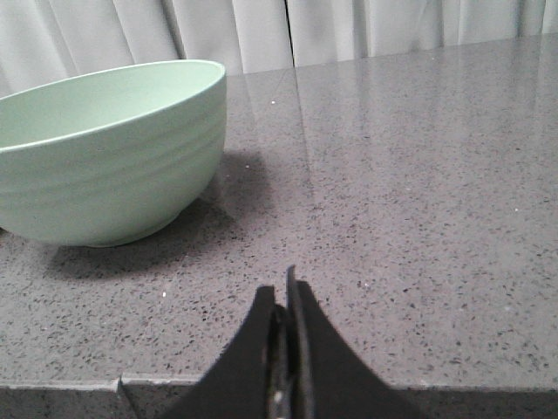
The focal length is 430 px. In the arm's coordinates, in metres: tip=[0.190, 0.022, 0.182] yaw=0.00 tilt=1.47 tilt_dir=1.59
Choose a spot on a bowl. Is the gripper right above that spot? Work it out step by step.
Bowl: at (105, 153)
Spot straight below the gripper: below the image
Offset right in the image ≈ -0.090 m
Offset up in the image ≈ 0.121 m
Image right, in the arm's axes = (cos(yaw), sin(yaw)) = (cos(0.00), sin(0.00)) = (1.000, 0.000)
Image up, in the arm's axes = (-sin(yaw), cos(yaw)) = (0.000, 1.000)
Move = offset right × image right + offset up × image up = -0.090 × (1.000, 0.000) + 0.121 × (0.000, 1.000) = (-0.090, 0.121) m
Goal = tip + move = (0.190, 0.022) + (-0.090, 0.121) = (0.100, 0.143) m
Distance to move = √((-0.090)² + 0.121²) = 0.151 m
Lined up (within 0.02 m)? 0.151 ≥ 0.02, so no
